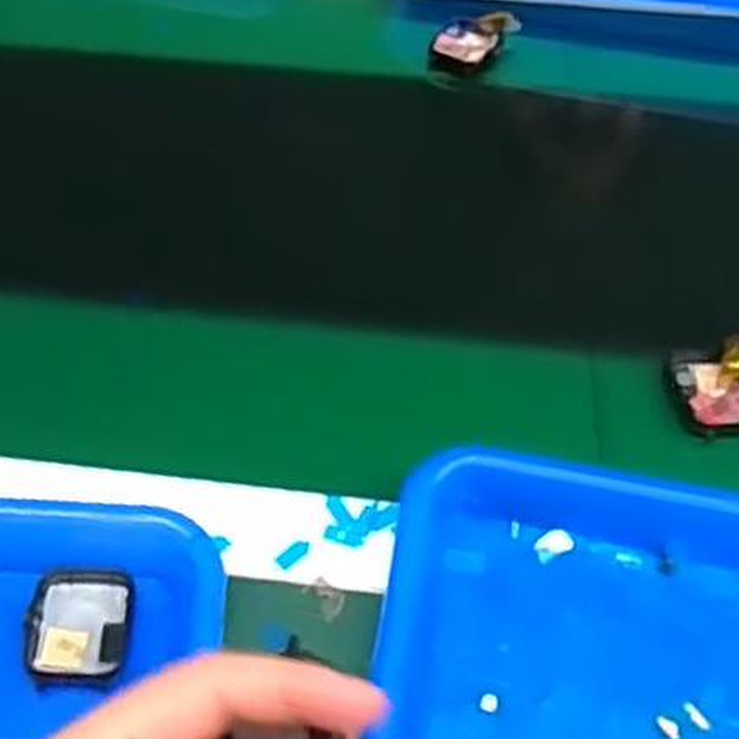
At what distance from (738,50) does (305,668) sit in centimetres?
53.0

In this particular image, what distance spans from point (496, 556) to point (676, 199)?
4.803ft

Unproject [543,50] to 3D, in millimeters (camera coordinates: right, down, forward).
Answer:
(102, -191, 653)

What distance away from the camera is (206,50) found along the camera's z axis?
2.481 feet

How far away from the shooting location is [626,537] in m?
0.447

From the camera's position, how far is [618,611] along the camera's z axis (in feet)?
1.413

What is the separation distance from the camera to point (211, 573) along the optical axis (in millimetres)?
399

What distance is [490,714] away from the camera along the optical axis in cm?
40.2

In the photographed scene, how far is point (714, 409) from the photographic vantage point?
49.2 centimetres

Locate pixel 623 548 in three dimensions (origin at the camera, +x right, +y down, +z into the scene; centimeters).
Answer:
(9.8, 6.9, 44.6)

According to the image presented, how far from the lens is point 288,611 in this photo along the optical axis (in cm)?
42.3

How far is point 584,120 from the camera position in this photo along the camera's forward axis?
47.50 inches

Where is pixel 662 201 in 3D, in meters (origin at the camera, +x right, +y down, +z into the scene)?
(0.467, -0.275, 1.796)

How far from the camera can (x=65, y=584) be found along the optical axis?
412 millimetres
